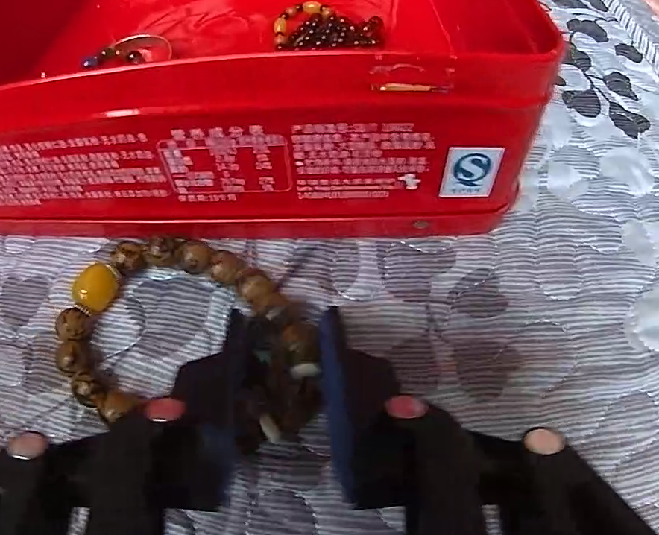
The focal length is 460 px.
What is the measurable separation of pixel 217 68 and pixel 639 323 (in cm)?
14.3

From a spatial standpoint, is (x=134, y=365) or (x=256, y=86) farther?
(x=134, y=365)

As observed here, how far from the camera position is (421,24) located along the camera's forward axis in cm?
20.9

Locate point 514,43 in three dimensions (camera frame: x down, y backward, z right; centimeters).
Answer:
(-6.5, -11.9, 5.8)

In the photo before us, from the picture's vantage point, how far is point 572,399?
0.11 meters

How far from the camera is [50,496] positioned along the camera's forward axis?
0.06 metres

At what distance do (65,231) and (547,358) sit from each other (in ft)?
0.53

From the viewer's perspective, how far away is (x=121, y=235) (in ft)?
0.47

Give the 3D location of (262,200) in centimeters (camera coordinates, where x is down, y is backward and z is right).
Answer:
(-1.9, -12.7, -1.9)

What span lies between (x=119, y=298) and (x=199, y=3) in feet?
0.63

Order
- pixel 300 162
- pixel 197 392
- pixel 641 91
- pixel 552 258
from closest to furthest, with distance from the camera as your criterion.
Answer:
pixel 197 392, pixel 300 162, pixel 552 258, pixel 641 91

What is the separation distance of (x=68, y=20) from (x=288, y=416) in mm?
284

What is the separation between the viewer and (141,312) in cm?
13.1

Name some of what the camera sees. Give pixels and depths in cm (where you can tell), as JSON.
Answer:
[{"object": "red tin box", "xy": [207, 165], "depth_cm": 11.5}, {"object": "wooden bead bracelet", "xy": [149, 293]}, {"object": "dark bead bracelet", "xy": [326, 30]}]

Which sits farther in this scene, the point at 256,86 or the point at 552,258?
the point at 552,258

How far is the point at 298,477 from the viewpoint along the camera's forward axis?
107 mm

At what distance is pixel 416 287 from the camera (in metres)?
0.14

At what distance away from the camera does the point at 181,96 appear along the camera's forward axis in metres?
0.10
